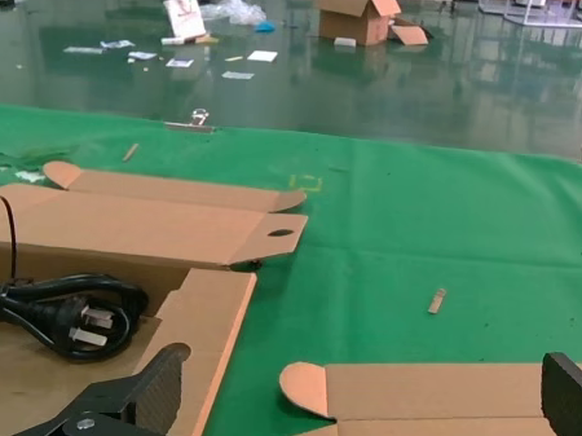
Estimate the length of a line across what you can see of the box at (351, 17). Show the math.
Real size ≈ 55.8 cm
Edges: (321, 15), (389, 21)
Size in the image = √((389 - 321)² + (21 - 15)²) = 68 px
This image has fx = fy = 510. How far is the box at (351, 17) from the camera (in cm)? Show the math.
Depth = focal length · real size / size in the image = 510 · 55.8 / 68 = 418.5 cm
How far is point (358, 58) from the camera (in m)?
3.794
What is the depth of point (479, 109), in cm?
307.2
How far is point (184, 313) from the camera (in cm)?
34.3
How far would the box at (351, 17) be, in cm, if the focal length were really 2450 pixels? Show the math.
Depth = focal length · real size / size in the image = 2450 · 55.8 / 68 = 2010.4 cm
